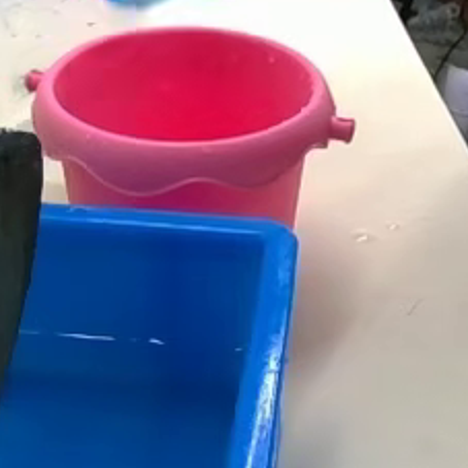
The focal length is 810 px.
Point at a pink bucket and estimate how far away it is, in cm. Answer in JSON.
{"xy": [165, 118], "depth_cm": 35.7}
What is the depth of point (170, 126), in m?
0.359
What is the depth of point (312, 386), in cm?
30.0
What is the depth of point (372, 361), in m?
0.314
